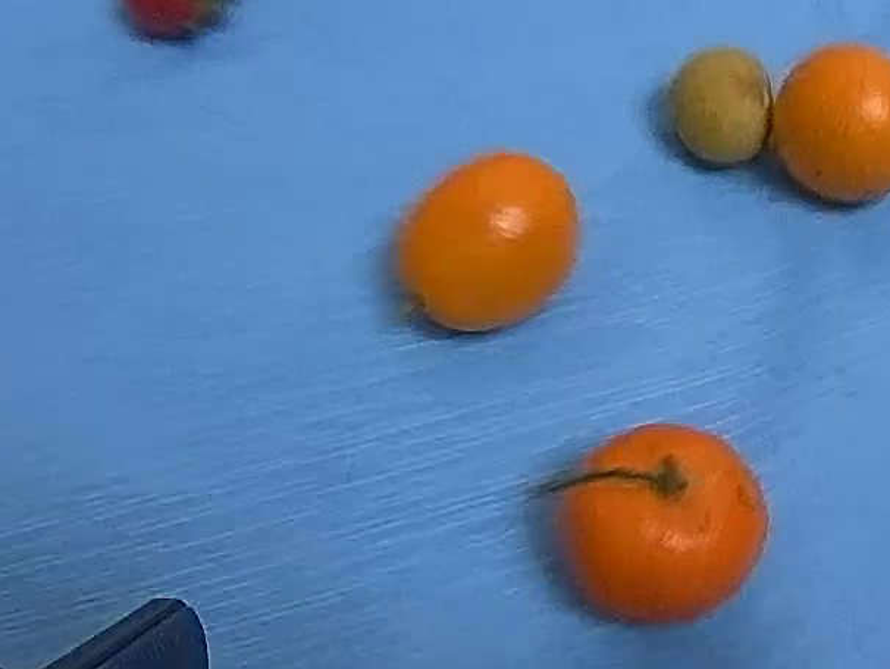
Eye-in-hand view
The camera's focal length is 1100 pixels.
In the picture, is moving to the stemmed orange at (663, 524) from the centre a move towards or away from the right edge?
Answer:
towards
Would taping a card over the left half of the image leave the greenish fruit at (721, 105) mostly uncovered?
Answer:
yes
